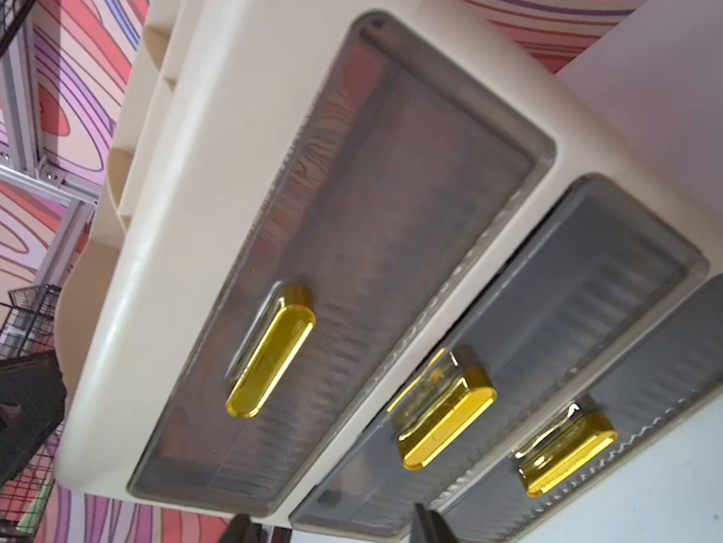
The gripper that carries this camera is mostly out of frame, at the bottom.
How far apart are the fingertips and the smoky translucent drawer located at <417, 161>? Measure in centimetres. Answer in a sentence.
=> The smoky translucent drawer located at <417, 161> sits 8.7cm from the gripper's fingertips.
